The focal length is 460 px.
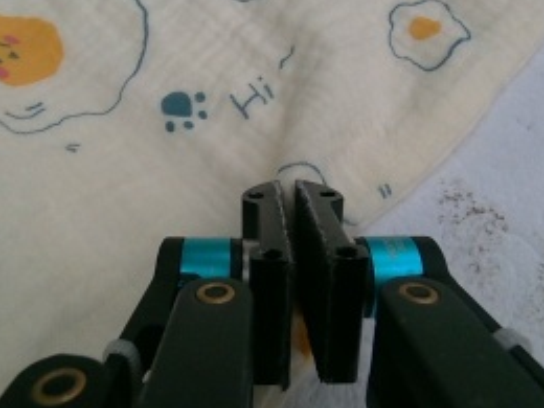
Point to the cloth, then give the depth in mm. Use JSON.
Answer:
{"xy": [114, 164], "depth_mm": 124}

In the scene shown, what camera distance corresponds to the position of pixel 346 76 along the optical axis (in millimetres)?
138

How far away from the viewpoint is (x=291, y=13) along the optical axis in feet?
0.496

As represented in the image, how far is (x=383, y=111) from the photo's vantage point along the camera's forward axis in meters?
0.134

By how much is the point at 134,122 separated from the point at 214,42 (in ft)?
0.125

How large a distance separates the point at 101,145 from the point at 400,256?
88mm

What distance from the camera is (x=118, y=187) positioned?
12.1 cm

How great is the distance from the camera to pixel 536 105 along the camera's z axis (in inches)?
5.38

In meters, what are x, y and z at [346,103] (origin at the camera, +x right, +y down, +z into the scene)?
(0.021, -0.029, 0.133)

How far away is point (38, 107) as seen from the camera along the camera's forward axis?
0.131 metres

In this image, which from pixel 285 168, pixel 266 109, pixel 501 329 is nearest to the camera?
pixel 501 329

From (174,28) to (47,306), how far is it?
0.097 meters

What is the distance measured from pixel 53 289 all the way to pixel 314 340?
0.199 ft

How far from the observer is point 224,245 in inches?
3.34

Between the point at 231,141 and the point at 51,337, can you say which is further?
the point at 231,141

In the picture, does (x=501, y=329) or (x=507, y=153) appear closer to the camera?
(x=501, y=329)

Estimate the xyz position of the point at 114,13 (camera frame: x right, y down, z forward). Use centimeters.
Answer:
(-5.3, -6.4, 15.0)

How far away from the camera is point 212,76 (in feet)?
0.456
